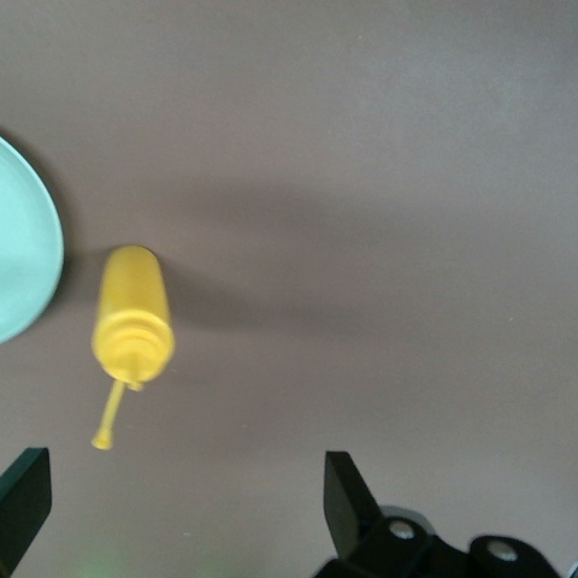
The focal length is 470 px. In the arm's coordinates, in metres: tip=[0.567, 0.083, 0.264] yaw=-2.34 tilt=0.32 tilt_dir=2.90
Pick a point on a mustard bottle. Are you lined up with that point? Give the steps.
Mustard bottle: at (131, 320)
Going straight down, the gripper lands at: (157, 245)
Offset right in the image ≈ -0.022 m
Offset up in the image ≈ -0.003 m
Image right, in the arm's axes = (cos(yaw), sin(yaw)) = (cos(-2.34), sin(-2.34)) = (-0.696, -0.718)
Image up, in the arm's axes = (-sin(yaw), cos(yaw)) = (0.718, -0.696)
Move = offset right × image right + offset up × image up = -0.022 × (-0.696, -0.718) + (-0.003) × (0.718, -0.696) = (0.013, 0.018) m
Goal = tip + move = (0.567, 0.083) + (0.013, 0.018) = (0.580, 0.101) m
Length of the move = √(0.013² + 0.018²) = 0.022 m
Lined up (within 0.02 m)? 0.022 ≥ 0.02, so no
